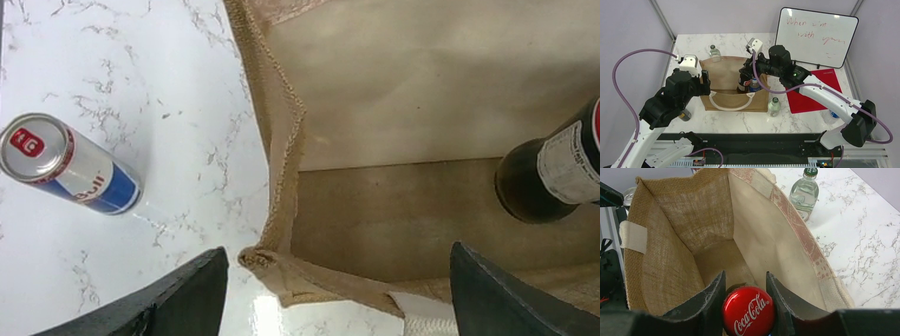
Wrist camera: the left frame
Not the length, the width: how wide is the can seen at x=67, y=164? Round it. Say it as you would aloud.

Five centimetres.

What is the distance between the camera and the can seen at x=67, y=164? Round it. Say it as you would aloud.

Thirty-three centimetres.

